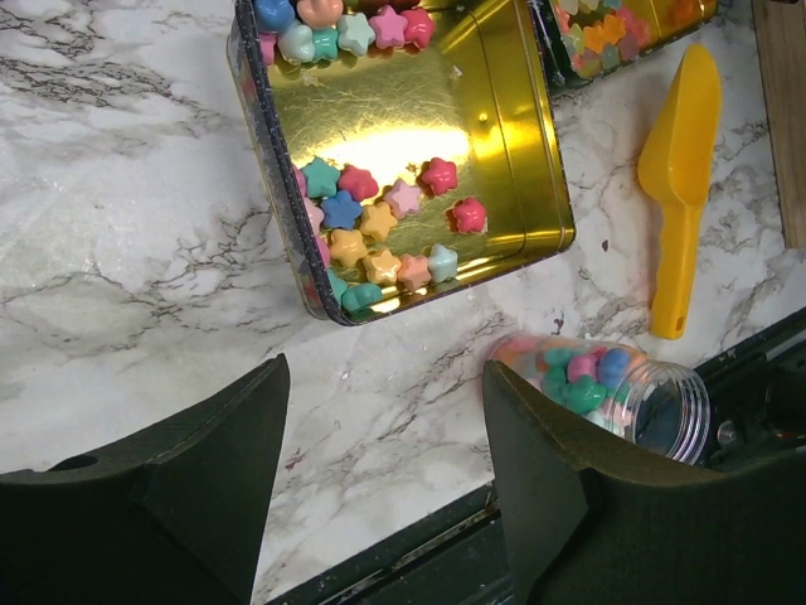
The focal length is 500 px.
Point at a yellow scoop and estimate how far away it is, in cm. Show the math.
Location: (678, 150)
Opposite edges: (651, 332), (692, 46)
Size in the image = sqrt((692 - 651)^2 + (332 - 46)^2) = 289 px
Actual size: about 22.5 cm
Distance = focal length * actual size / size in the image = 500 * 22.5 / 289 = 38.9 cm
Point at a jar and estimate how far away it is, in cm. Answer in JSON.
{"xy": [673, 402], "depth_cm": 27.3}
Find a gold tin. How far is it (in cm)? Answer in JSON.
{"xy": [462, 101], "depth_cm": 33.0}
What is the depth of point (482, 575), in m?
0.36
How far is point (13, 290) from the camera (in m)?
0.23
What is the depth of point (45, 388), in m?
0.24
